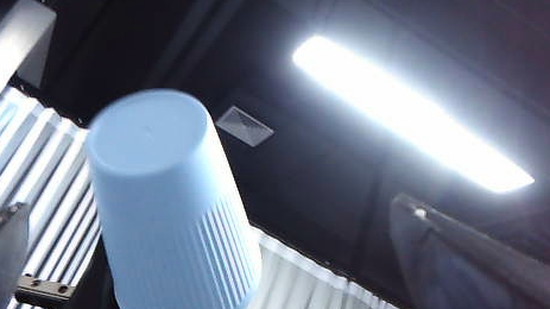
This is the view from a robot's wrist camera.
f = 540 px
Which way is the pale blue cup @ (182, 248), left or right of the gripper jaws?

left

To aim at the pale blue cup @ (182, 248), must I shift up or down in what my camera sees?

down

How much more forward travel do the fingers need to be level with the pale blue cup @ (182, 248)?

approx. 3.6 inches

